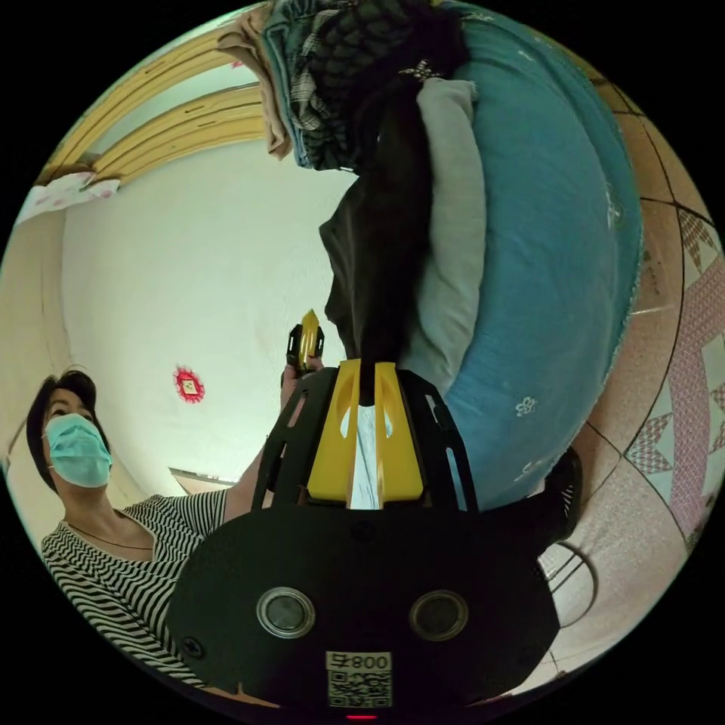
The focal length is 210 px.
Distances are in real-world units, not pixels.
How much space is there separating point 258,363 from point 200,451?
0.964m

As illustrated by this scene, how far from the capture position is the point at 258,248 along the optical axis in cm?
73.2

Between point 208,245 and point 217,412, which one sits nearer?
point 208,245

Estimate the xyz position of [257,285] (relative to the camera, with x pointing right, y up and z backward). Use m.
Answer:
(-0.447, 0.362, -0.804)

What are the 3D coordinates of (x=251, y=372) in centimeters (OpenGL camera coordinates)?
(-56.3, -1.7, -99.1)

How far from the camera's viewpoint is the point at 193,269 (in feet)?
2.318

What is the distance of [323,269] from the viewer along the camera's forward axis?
2.689ft

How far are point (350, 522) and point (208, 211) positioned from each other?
111.5 cm

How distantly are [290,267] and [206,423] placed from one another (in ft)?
3.525

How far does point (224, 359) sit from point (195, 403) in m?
0.412

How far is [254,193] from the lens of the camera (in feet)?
2.020

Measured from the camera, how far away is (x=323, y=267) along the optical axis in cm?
81.7

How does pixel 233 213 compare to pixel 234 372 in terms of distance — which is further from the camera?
pixel 234 372

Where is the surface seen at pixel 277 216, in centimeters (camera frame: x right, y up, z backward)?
(-34.2, 62.2, -68.5)

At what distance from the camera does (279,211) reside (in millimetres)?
676

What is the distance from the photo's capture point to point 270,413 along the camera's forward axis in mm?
1122

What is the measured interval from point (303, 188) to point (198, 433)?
1.531 m

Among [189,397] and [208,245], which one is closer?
[208,245]

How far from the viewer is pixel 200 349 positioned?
0.885 metres

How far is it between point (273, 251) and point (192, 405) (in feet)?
3.318

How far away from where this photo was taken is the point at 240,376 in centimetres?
98.9
